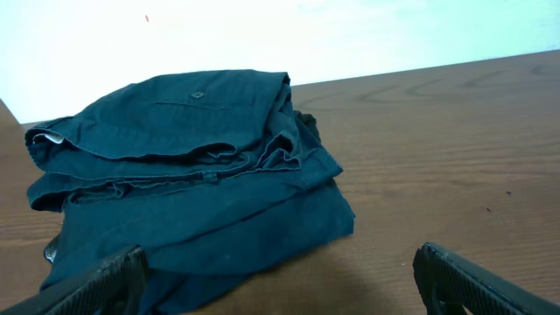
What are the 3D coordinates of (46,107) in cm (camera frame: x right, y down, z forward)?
(-48.4, -10.4, 57.8)

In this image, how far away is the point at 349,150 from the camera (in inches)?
15.50

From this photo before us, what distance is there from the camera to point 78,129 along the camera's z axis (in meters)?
0.261

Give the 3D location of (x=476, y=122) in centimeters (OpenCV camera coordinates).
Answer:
(28.4, -5.1, 41.1)

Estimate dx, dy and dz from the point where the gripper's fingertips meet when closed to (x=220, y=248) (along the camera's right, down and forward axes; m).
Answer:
(-0.045, 0.033, 0.113)

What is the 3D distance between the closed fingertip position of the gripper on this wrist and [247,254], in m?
0.125

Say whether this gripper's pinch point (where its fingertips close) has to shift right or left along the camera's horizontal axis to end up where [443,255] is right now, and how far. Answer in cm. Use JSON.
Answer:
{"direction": "right", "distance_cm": 4.8}

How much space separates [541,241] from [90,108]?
45.5 cm

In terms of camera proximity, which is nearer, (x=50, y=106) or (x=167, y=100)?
(x=167, y=100)

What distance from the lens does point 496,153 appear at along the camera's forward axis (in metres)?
0.354

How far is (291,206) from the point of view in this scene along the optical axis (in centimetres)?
24.5

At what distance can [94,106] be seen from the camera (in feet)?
0.988

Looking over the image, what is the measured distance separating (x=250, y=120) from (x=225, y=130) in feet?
0.100

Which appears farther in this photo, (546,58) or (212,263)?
(546,58)

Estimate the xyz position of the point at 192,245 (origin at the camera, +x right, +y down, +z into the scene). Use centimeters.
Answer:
(-6.5, 6.4, 20.6)

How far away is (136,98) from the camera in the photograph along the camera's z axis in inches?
12.47

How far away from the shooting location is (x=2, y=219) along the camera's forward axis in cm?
36.2

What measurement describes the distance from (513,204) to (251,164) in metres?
0.269

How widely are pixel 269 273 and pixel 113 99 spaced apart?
0.246m

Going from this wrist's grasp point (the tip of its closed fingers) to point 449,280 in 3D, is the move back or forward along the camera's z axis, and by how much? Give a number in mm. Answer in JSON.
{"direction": "back", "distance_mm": 19}

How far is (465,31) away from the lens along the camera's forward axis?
1.809 feet

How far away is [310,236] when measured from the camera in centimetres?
23.3

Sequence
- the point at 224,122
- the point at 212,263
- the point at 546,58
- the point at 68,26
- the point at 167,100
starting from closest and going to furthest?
1. the point at 212,263
2. the point at 224,122
3. the point at 167,100
4. the point at 68,26
5. the point at 546,58

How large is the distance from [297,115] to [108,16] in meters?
0.387

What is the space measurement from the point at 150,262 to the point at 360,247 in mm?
182

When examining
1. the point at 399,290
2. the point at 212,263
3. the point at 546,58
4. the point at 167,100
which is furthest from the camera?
the point at 546,58

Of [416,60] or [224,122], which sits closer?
[224,122]
